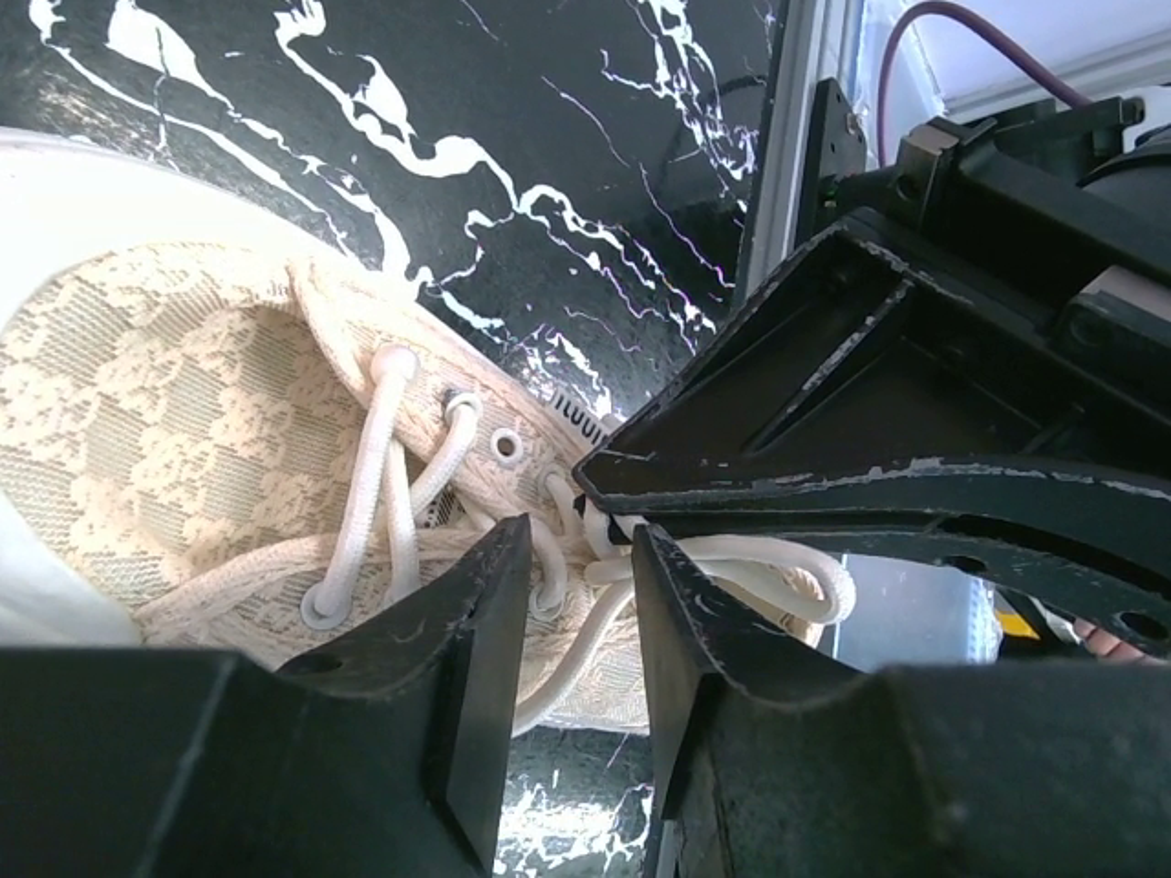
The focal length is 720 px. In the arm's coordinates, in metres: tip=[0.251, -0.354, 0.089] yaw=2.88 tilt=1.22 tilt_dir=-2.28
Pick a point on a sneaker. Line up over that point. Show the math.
Sneaker: pixel (253, 447)
Where the gripper would land: (554, 538)
Error right in the picture ~ -0.051 m
Error up in the picture ~ 0.016 m
Picture right, in the arm's axes = (cos(yaw), sin(yaw)) = (cos(2.88), sin(2.88)) = (-0.966, 0.259)
Picture up, in the arm's axes = (-sin(yaw), cos(yaw)) = (-0.259, -0.966)
Move = error right * picture right + error up * picture up = -0.051 * (-0.966, 0.259) + 0.016 * (-0.259, -0.966) = (0.045, -0.029) m
Goal = tip + move = (0.251, -0.354) + (0.045, -0.029) = (0.296, -0.383) m
Distance to move = sqrt(0.045**2 + (-0.029)**2) = 0.054 m
Lined up before moving (within 0.02 m)? 0.054 >= 0.02, so no
